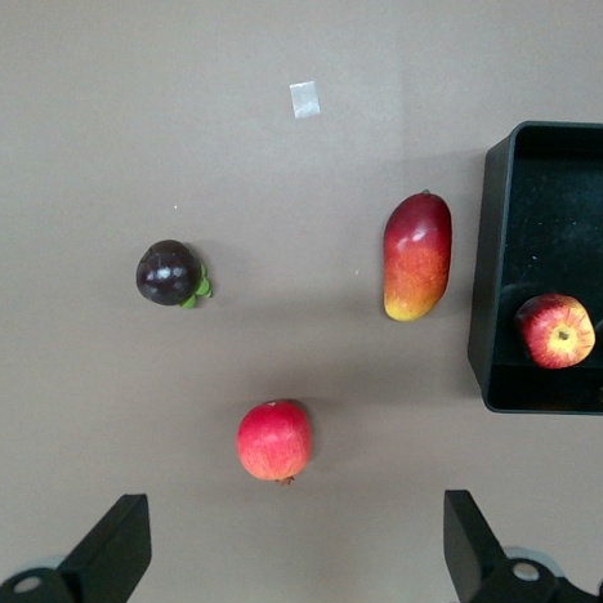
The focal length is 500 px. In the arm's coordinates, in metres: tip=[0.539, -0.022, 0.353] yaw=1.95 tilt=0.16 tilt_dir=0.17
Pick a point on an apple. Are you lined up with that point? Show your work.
Apple: at (552, 321)
Going straight down, the gripper lands at: (332, 292)
Offset right in the picture ≈ 0.201 m
Offset up in the picture ≈ -0.019 m
Picture right, in the arm's axes = (cos(yaw), sin(yaw)) = (cos(1.95), sin(1.95)) = (-0.370, 0.929)
Picture up, in the arm's axes = (-sin(yaw), cos(yaw)) = (-0.929, -0.370)
Move = offset right × picture right + offset up × picture up = 0.201 × (-0.370, 0.929) + (-0.019) × (-0.929, -0.370) = (-0.057, 0.194) m
Target = tip + move = (0.539, -0.022) + (-0.057, 0.194) = (0.482, 0.172) m
Length of the move = √((-0.057)² + 0.194²) = 0.202 m
Lined up (within 0.02 m)? 0.202 ≥ 0.02, so no
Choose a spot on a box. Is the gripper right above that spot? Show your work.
Box: at (589, 219)
Going straight down, the gripper lands at: (332, 292)
Offset right in the picture ≈ 0.255 m
Offset up in the picture ≈ 0.067 m
Picture right, in the arm's axes = (cos(yaw), sin(yaw)) = (cos(1.95), sin(1.95)) = (-0.370, 0.929)
Picture up, in the arm's axes = (-sin(yaw), cos(yaw)) = (-0.929, -0.370)
Move = offset right × picture right + offset up × picture up = 0.255 × (-0.370, 0.929) + 0.067 × (-0.929, -0.370) = (-0.157, 0.212) m
Target = tip + move = (0.539, -0.022) + (-0.157, 0.212) = (0.382, 0.190) m
Length of the move = √((-0.157)² + 0.212²) = 0.264 m
Lined up (within 0.02 m)? 0.264 ≥ 0.02, so no
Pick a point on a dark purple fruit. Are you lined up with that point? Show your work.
Dark purple fruit: at (170, 276)
Going straight down, the gripper lands at: (332, 292)
Offset right in the picture ≈ -0.145 m
Offset up in the picture ≈ 0.029 m
Picture right, in the arm's axes = (cos(yaw), sin(yaw)) = (cos(1.95), sin(1.95)) = (-0.370, 0.929)
Picture up, in the arm's axes = (-sin(yaw), cos(yaw)) = (-0.929, -0.370)
Move = offset right × picture right + offset up × picture up = -0.145 × (-0.370, 0.929) + 0.029 × (-0.929, -0.370) = (0.027, -0.145) m
Target = tip + move = (0.539, -0.022) + (0.027, -0.145) = (0.566, -0.167) m
Length of the move = √(0.027² + (-0.145)²) = 0.147 m
Lined up (within 0.02 m)? 0.147 ≥ 0.02, so no
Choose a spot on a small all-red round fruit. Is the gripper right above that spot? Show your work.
Small all-red round fruit: at (273, 441)
Going straight down, the gripper lands at: (332, 292)
Offset right in the picture ≈ -0.057 m
Offset up in the picture ≈ -0.132 m
Picture right, in the arm's axes = (cos(yaw), sin(yaw)) = (cos(1.95), sin(1.95)) = (-0.370, 0.929)
Picture up, in the arm's axes = (-sin(yaw), cos(yaw)) = (-0.929, -0.370)
Move = offset right × picture right + offset up × picture up = -0.057 × (-0.370, 0.929) + (-0.132) × (-0.929, -0.370) = (0.144, -0.004) m
Target = tip + move = (0.539, -0.022) + (0.144, -0.004) = (0.683, -0.026) m
Length of the move = √(0.144² + (-0.004)²) = 0.144 m
Lined up (within 0.02 m)? 0.144 ≥ 0.02, so no
